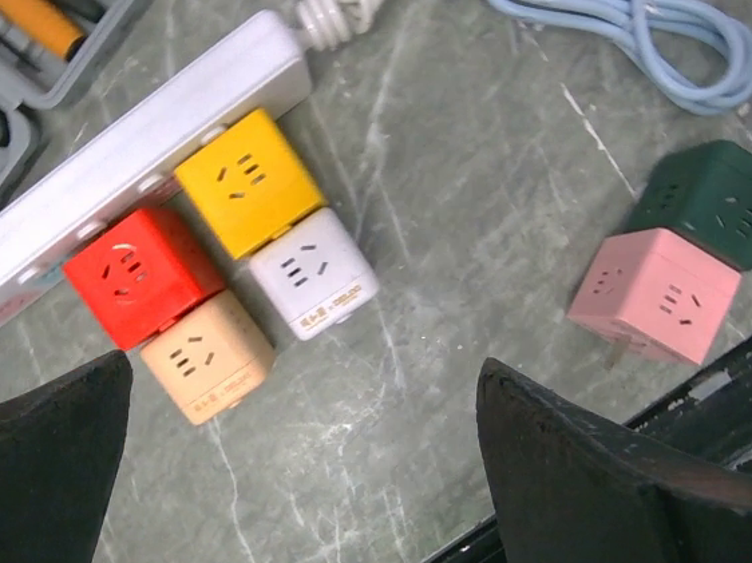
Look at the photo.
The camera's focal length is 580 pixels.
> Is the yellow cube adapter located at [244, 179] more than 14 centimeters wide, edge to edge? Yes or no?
no
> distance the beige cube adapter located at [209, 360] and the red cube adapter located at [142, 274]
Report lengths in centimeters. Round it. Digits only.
6
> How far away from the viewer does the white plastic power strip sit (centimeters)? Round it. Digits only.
30
